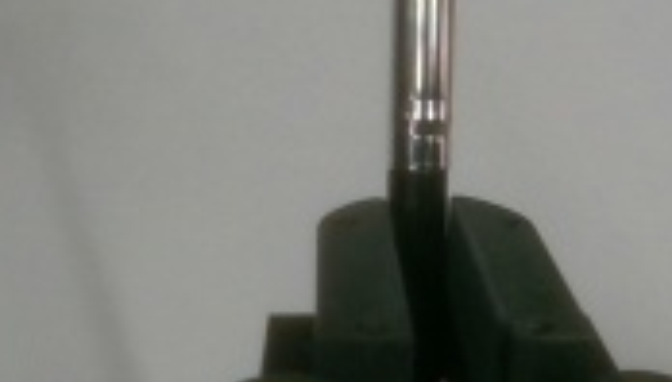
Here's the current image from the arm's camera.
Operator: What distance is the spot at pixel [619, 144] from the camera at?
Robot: 289 millimeters
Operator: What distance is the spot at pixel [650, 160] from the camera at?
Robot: 286 millimeters
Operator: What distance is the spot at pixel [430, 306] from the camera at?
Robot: 89 millimeters
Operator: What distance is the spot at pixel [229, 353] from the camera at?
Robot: 227 millimeters
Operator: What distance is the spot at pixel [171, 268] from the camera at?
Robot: 240 millimeters
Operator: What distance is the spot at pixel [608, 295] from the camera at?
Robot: 253 millimeters
